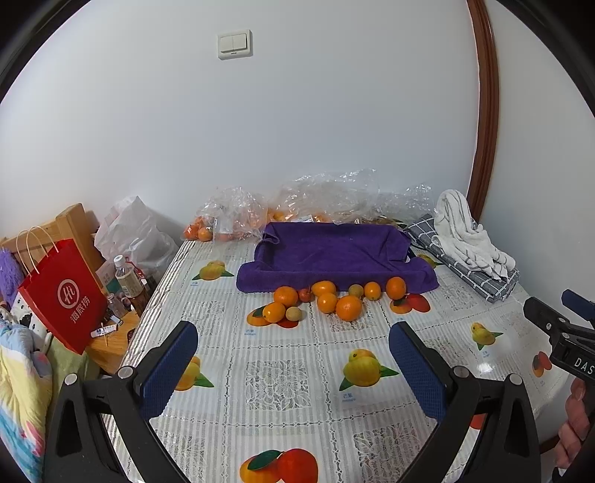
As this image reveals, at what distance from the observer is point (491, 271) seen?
1.256 ft

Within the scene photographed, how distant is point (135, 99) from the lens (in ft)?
1.404

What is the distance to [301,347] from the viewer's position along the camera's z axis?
0.309 metres

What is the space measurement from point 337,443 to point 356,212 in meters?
0.522

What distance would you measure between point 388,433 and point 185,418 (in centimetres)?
24.6

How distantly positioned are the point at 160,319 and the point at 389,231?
1.803 feet

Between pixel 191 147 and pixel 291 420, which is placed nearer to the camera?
pixel 291 420

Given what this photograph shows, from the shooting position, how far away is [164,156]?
0.551 metres

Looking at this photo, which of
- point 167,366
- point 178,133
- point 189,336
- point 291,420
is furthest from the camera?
point 178,133

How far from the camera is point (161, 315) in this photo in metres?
0.349

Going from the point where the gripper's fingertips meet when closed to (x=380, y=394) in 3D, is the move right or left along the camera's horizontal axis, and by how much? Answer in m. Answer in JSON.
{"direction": "right", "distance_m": 0.108}

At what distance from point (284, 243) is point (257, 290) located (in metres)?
0.169

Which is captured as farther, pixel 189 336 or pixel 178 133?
pixel 178 133

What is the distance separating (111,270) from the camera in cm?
55.7

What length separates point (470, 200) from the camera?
64.2 centimetres

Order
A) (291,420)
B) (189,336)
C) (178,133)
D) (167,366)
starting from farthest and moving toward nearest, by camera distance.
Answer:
(178,133), (291,420), (189,336), (167,366)

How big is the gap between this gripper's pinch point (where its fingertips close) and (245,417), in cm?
18.7

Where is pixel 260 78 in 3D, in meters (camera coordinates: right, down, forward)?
(-0.092, -0.465, 0.455)

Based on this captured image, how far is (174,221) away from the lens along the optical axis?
0.672 meters

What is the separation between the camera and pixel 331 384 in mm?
258

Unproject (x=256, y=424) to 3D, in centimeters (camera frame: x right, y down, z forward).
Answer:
(-4.6, 19.4, 21.2)

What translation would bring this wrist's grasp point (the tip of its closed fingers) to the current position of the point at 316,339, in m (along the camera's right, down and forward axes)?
(0.032, 0.086, 0.192)

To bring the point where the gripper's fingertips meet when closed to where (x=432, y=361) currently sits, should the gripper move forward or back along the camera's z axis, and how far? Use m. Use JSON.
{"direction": "back", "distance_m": 0.058}

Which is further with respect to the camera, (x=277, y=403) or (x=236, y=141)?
(x=236, y=141)

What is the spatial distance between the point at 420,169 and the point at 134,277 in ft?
2.914

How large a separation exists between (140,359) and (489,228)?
1030mm

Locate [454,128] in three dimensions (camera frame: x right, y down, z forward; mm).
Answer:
(523, -422, 523)
